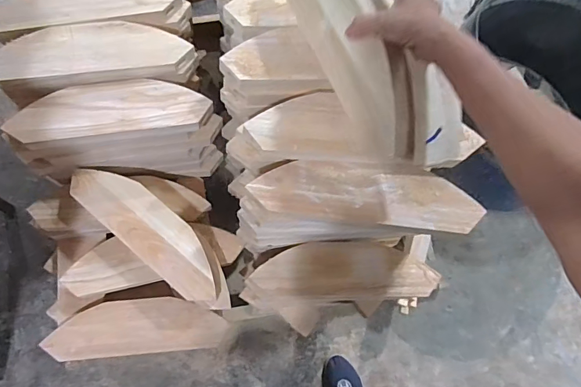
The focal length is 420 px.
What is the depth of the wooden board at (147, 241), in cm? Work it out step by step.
Opposite edges: (77, 171), (217, 296)
Actual span ≈ 32.0 cm
Span in the image = √((217 - 77)² + (296 - 171)²) = 188 px
Distance = focal length · actual span / span in the image = 420 · 32.0 / 188 = 71.5 cm
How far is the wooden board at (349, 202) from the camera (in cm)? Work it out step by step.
Opposite edges: (249, 182), (486, 212)
Actual span ≈ 33.8 cm
Span in the image = √((486 - 249)² + (212 - 182)²) = 239 px
Distance = focal length · actual span / span in the image = 420 · 33.8 / 239 = 59.4 cm
